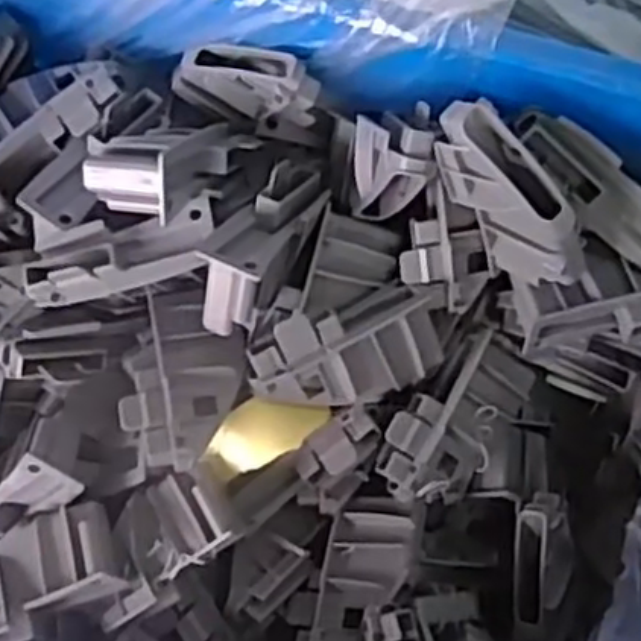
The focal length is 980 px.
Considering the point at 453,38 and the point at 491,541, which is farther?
the point at 491,541

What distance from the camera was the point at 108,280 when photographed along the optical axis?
0.507 metres

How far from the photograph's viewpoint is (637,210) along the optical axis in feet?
1.652

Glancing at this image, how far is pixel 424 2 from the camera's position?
458 millimetres

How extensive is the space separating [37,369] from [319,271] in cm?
16.2

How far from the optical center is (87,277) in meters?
0.504

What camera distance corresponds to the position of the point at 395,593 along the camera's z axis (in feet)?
1.721

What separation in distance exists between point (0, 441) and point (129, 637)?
13.4 centimetres

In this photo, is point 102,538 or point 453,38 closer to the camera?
point 453,38

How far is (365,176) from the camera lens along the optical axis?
506mm

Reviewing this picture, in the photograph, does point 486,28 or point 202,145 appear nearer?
point 486,28

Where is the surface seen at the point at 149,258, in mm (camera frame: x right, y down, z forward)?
(-88, -32, 509)

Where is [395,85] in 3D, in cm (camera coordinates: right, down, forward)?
(3.9, -12.2, 51.1)

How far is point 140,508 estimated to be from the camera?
52.2cm

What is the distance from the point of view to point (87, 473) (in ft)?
1.801

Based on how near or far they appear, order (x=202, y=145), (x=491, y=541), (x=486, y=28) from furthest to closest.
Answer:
(x=491, y=541) > (x=202, y=145) > (x=486, y=28)

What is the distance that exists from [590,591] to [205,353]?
269 mm

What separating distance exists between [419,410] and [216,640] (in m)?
0.168

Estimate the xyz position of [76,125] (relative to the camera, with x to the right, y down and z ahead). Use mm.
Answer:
(-134, -108, 550)

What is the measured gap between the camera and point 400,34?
46.2cm

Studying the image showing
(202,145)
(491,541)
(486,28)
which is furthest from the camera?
(491,541)

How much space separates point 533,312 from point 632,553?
141 mm

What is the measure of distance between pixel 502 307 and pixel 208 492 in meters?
0.190
